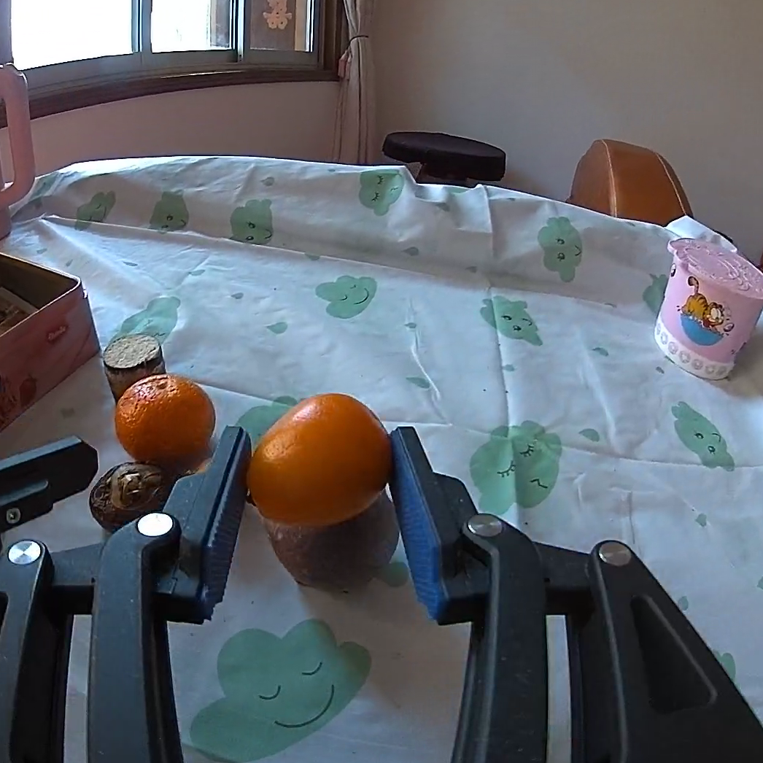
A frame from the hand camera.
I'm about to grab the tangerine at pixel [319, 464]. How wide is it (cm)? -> 3.8cm.
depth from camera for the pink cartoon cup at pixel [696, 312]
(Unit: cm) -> 24.4cm.
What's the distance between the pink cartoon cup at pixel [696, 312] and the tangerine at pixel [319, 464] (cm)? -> 31.9cm.
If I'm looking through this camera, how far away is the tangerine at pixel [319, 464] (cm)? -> 10.3cm.
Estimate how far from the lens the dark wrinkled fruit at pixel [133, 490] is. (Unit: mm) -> 154mm.
